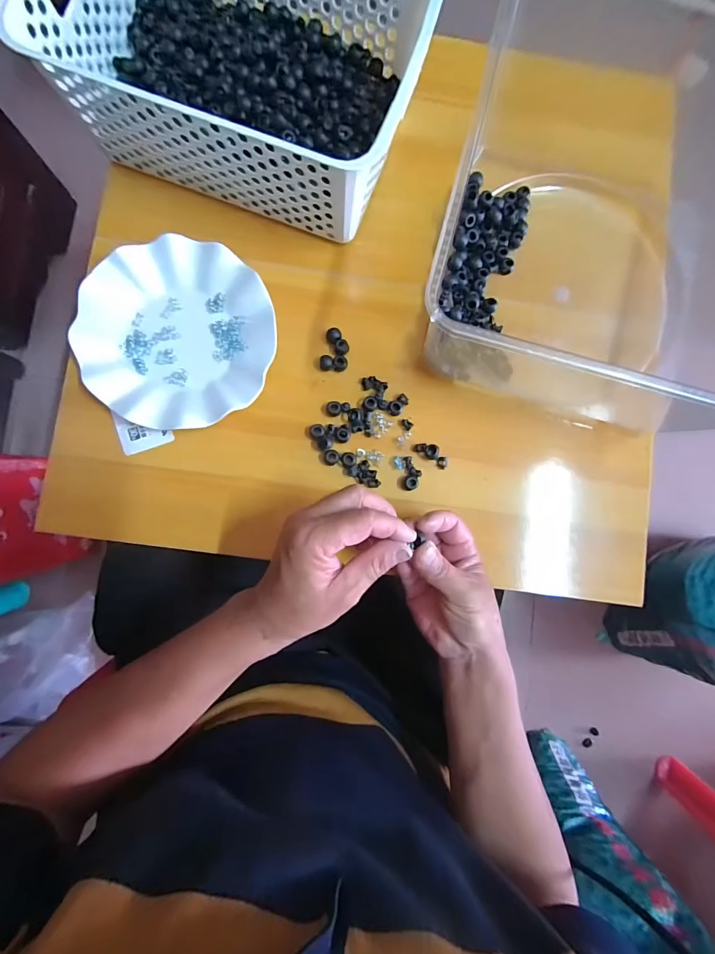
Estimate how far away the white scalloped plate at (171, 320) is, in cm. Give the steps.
Opposite edges: (67, 334), (277, 334)
True span ≈ 20.4 cm
Apparent span = 277 − 67 = 210 px
Focal length ≈ 400 px
Distance = focal length × true span / apparent span = 400 × 20.4 / 210 = 38.9 cm
